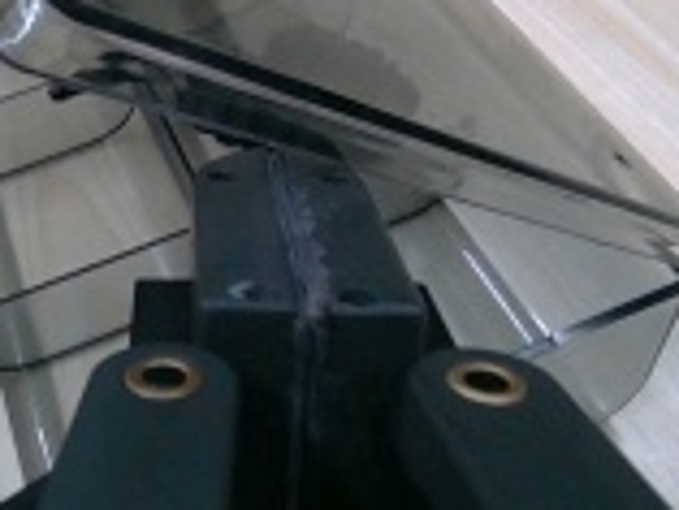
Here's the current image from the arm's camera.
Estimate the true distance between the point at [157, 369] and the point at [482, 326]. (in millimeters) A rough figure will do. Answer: 144
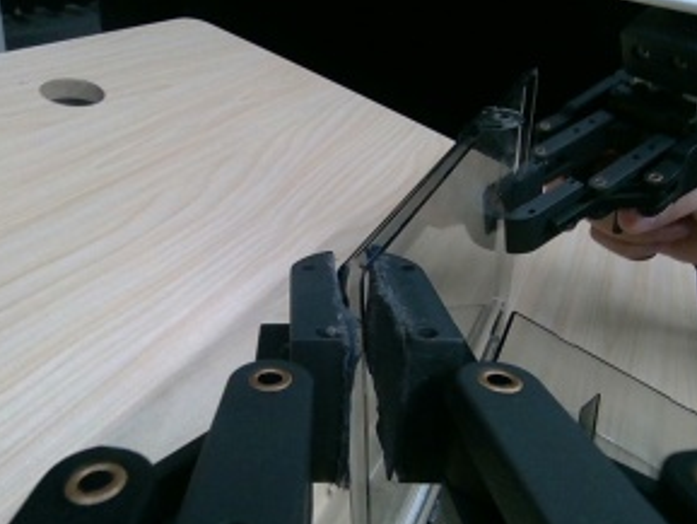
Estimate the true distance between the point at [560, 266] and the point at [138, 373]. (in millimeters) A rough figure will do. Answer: 331
